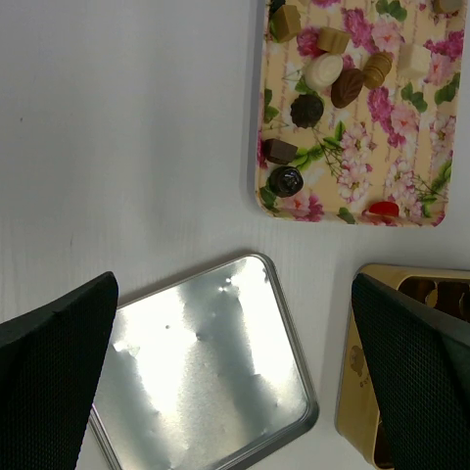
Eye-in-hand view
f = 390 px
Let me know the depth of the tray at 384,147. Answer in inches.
The camera is 14.7 inches from the tray at 384,147.

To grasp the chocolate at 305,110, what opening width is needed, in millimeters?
About 29 millimeters across.

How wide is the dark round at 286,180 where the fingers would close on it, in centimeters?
2.8 centimeters wide.

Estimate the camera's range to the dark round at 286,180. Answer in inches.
Its depth is about 12.9 inches.

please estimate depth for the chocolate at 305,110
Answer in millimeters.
Looks like 334 millimeters.

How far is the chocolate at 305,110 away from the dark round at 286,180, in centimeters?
It's about 6.5 centimeters.

